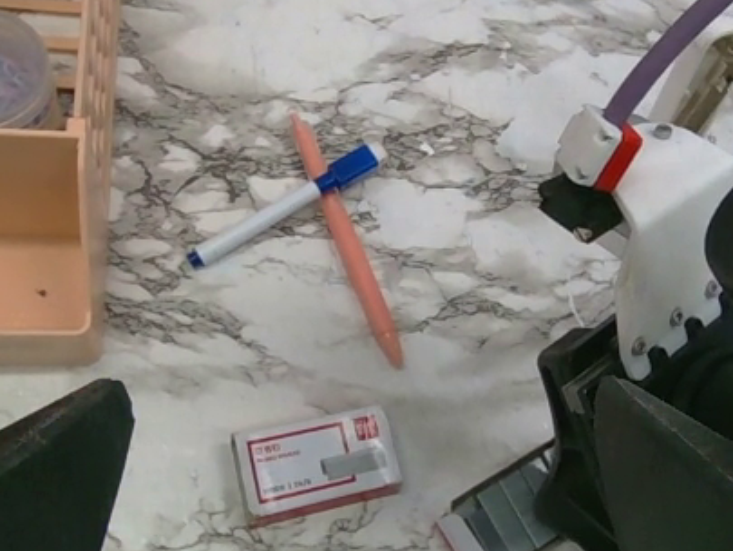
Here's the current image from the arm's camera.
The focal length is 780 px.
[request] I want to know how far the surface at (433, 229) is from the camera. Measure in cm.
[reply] 41.2
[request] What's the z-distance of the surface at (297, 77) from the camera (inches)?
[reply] 17.0
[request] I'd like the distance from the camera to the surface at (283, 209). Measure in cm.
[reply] 38.6
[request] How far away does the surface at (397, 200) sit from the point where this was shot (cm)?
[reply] 41.4
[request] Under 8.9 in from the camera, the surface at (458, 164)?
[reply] no
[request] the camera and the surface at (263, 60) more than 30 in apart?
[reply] no
